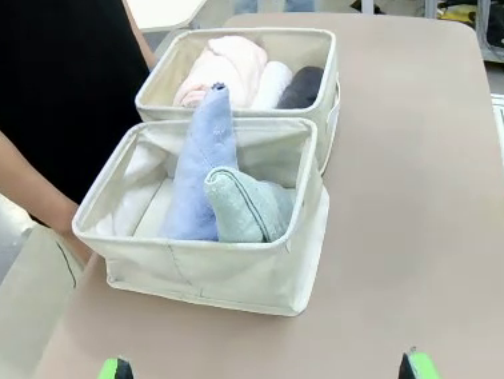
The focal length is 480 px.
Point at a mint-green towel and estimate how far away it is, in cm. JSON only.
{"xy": [254, 208], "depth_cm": 50.5}
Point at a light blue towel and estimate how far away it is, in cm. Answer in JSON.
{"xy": [210, 142], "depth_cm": 57.8}
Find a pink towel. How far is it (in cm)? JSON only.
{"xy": [234, 62], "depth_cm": 71.8}
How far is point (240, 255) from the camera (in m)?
0.504
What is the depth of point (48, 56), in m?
0.642
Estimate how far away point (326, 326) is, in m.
0.572
